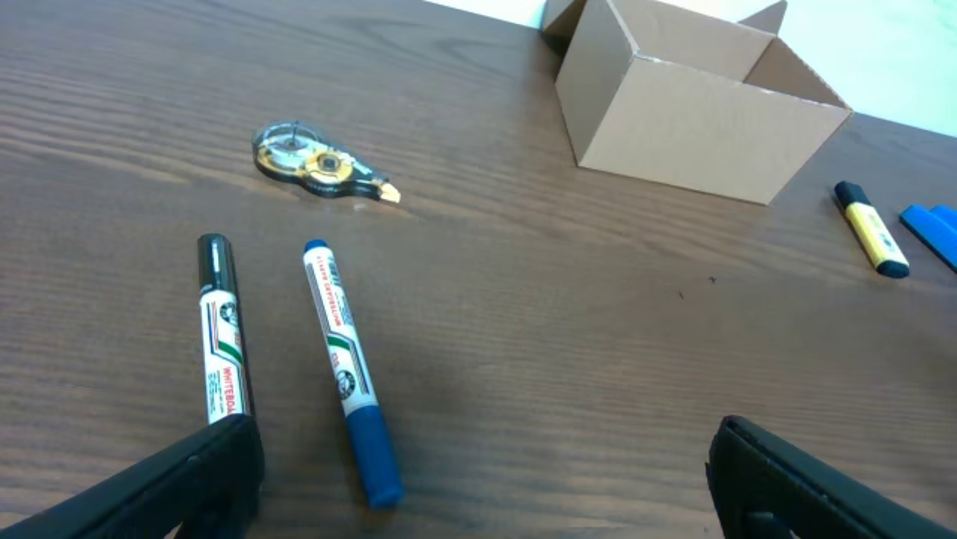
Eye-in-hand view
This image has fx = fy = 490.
Q: The box at pixel x=703, y=113 vs the blue marker at pixel x=350, y=372, closer to tool tip?
Options: the blue marker | the box
A: the blue marker
